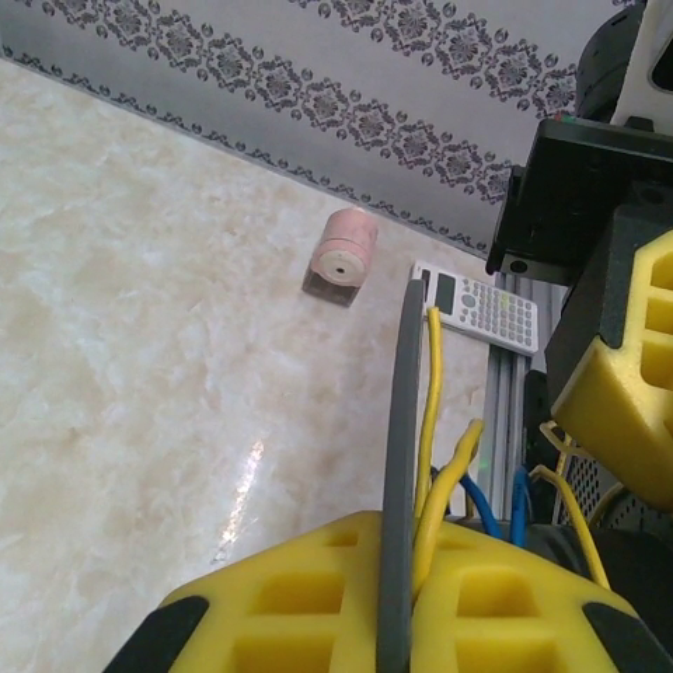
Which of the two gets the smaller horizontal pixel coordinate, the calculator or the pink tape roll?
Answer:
The pink tape roll
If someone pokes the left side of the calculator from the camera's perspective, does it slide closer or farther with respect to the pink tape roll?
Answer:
Farther
